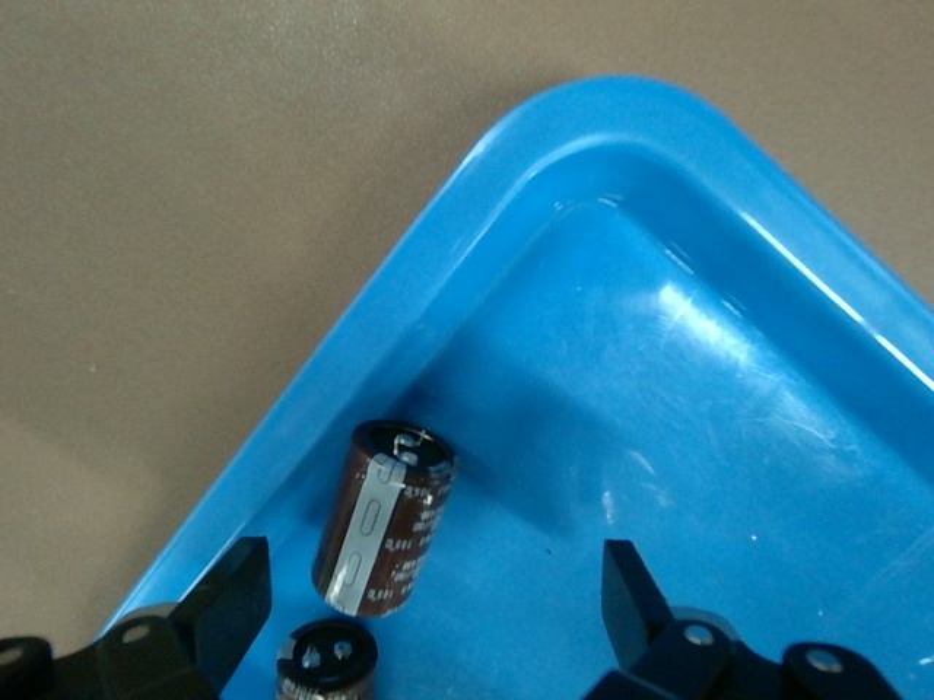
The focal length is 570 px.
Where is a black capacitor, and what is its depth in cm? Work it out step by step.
Location: (327, 665)
Edges: (278, 659), (377, 659)
Apparent span = 377 - 278 = 99 px
True span ≈ 2.9 cm
Depth = focal length × true span / apparent span = 570 × 2.9 / 99 = 16.7 cm
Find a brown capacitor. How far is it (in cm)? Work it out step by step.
Location: (384, 518)
Edges: (353, 616), (413, 426)
Apparent span = √((413 - 353)² + (616 - 426)²) = 199 px
True span ≈ 5.3 cm
Depth = focal length × true span / apparent span = 570 × 5.3 / 199 = 15.2 cm
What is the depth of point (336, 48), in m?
0.144
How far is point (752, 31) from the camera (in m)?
0.136
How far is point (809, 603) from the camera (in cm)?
17.0
